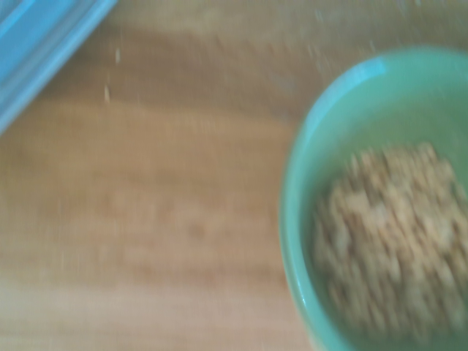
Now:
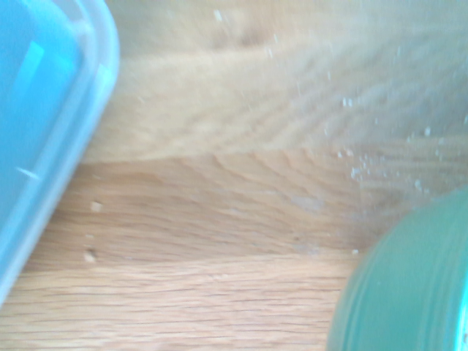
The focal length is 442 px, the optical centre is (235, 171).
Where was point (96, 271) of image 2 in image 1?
[111, 105]
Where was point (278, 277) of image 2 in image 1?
[254, 132]
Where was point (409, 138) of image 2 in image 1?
[360, 50]
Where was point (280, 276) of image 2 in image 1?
[256, 131]
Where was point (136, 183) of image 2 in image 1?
[152, 45]
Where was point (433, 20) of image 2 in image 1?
out of view
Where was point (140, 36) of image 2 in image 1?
out of view
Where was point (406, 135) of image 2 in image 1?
[358, 47]
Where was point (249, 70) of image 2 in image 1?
out of view
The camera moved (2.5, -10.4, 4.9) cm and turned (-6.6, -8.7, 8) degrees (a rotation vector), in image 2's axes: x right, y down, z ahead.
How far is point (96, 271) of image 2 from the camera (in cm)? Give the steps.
Same point in image 1: (111, 105)
Lens distortion: small
With the camera's turn undone = (111, 105) rotated by (6.6, 8.7, -8) degrees = (168, 68)
Disparity in y = 68 − 271 = -203 px
Pixels from centre = 68 − 171 = -103 px
Depth = (focal length × move down − pixels from centre × move ahead) / disparity = (442 × (-10.4) − (-103) × 4.9) / (-203) = (-4596.8 − (-504.7)) / (-203) = -4092.1 / (-203) = 20.2 cm
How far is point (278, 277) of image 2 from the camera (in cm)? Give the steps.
Same point in image 1: (254, 132)
Lens distortion: small
With the camera's turn undone = (254, 132) rotated by (6.6, 8.7, -8) degrees = (313, 72)
Disparity in y = 72 − 277 = -205 px
Pixels from centre = 72 − 171 = -99 px
Depth = (focal length × move down − pixels from centre × move ahead) / disparity = (442 × (-10.4) − (-99) × 4.9) / (-205) = (-4596.8 − (-485.1)) / (-205) = -4111.7 / (-205) = 20.1 cm
